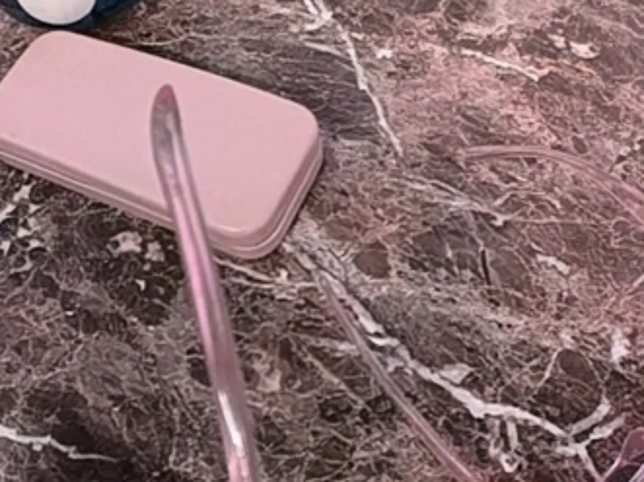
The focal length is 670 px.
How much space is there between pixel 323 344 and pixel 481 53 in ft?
0.577

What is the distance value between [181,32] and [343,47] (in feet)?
0.290

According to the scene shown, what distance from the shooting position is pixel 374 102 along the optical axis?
324 mm

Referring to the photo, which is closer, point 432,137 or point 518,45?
point 432,137

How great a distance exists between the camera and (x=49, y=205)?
0.307 metres

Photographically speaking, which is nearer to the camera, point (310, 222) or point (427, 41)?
point (310, 222)

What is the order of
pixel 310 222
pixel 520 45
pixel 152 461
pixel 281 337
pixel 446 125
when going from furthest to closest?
pixel 520 45 → pixel 446 125 → pixel 310 222 → pixel 281 337 → pixel 152 461

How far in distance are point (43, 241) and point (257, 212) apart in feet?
0.364

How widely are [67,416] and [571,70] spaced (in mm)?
299

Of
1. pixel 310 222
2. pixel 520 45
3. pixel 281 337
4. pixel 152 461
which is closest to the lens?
pixel 152 461

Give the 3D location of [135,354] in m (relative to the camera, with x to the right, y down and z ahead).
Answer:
(-0.079, 0.048, 0.273)

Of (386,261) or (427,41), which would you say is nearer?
(386,261)

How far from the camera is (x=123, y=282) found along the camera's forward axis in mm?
288

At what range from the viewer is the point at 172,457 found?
0.254 m

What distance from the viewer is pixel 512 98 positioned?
0.324 meters

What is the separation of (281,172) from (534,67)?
0.154 m

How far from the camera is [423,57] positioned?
33.5cm

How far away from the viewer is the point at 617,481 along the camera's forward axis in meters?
0.244

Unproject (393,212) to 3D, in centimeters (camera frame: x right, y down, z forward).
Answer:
(3.2, -1.3, 29.8)

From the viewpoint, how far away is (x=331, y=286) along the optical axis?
0.284 metres

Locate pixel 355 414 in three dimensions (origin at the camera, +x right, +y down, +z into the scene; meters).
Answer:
(0.014, 0.069, 0.260)

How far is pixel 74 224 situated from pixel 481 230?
18.8 centimetres

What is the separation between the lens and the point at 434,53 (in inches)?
13.24
